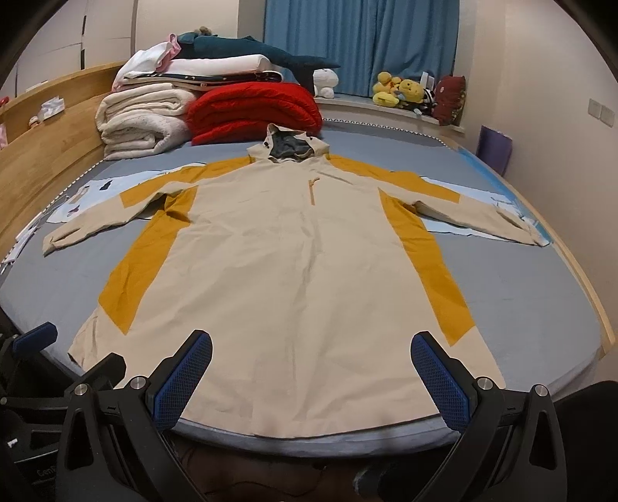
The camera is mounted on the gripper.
<question>distance camera the surface at column 319, row 450
Answer in cm. A rough figure will do.</question>
<answer>19</answer>
<question>distance camera the surface at column 330, row 189
Answer in cm. A rough figure will do.</question>
<answer>58</answer>
<question>distance camera the surface at column 355, row 161
Answer in cm. A rough figure will do.</question>
<answer>72</answer>
<question>distance camera the surface at column 183, row 76
Answer in cm. A rough figure will do.</question>
<answer>71</answer>
<question>distance camera the surface at column 337, row 271
Answer in cm. A rough figure will do.</question>
<answer>37</answer>
